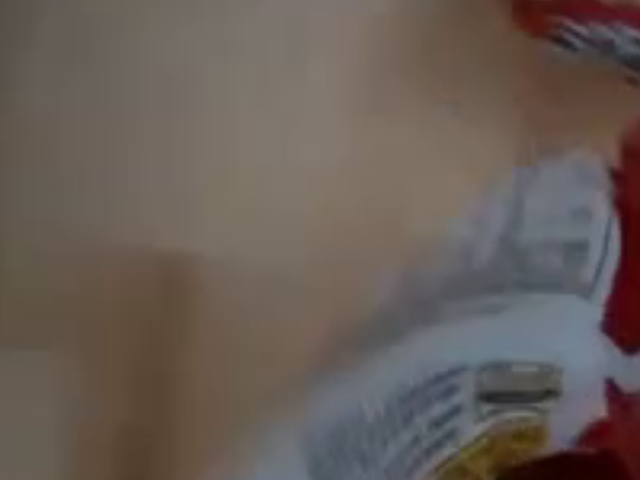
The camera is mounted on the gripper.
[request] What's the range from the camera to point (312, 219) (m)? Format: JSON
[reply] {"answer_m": 0.235}
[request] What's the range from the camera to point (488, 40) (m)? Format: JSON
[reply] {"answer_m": 0.247}
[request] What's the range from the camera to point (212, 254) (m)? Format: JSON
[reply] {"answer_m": 0.230}
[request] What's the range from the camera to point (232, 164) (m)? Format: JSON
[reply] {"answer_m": 0.232}
